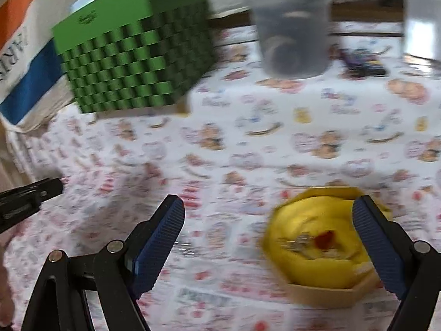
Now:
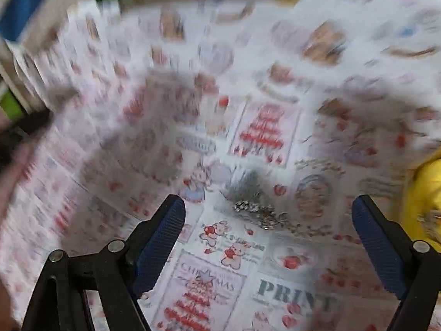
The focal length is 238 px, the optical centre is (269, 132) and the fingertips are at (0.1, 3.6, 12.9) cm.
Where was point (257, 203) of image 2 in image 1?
[182, 242]
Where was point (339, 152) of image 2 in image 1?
[237, 207]
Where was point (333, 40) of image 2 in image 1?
[214, 133]
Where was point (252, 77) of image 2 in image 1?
[179, 164]
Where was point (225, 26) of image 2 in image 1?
[155, 131]
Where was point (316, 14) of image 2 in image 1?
[200, 119]
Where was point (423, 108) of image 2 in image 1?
[292, 166]
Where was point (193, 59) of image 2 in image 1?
[142, 153]
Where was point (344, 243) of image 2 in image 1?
[236, 263]
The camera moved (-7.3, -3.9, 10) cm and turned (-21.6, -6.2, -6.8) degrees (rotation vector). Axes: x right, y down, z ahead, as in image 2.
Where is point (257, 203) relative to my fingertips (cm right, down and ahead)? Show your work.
In image 1: (182, 242)
Lens distortion: too large to triangulate
Depth ≈ 18.3 cm
Right of the camera ≈ -0.9 cm
Down from the camera ≈ 5.7 cm
From the fingertips = (right, down, depth) - fingertips = (-0.9, 5.7, 18.3) - (0.1, 3.6, 12.9) = (-1.0, 2.1, 5.4) cm
Between the fingers? no
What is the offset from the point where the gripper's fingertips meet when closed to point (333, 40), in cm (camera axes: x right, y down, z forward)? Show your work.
In image 1: (214, 133)
Lens distortion: large, but it has little effect on this depth
Corrected for the turn = (214, 133) rotated by (21.6, 6.2, 6.8) degrees = (243, 34)
Shift in x = 243 - 333 = -90 px
Pixels from centre = 243 - 269 = -26 px
Depth = (focal length · move right - pixels from centre · move ahead) / shift = (238 · (-7.3) - (-26) · 10) / (-90) = (-1737.4 - (-260)) / (-90) = -1477.4 / (-90) = 16.4 cm
Right of the camera ≈ 4.8 cm
Down from the camera ≈ -6.9 cm
From the fingertips = (right, down, depth) - fingertips = (4.8, -6.9, 16.4) - (0.1, 3.6, 12.9) = (4.7, -10.5, 3.5) cm
Between the fingers? no
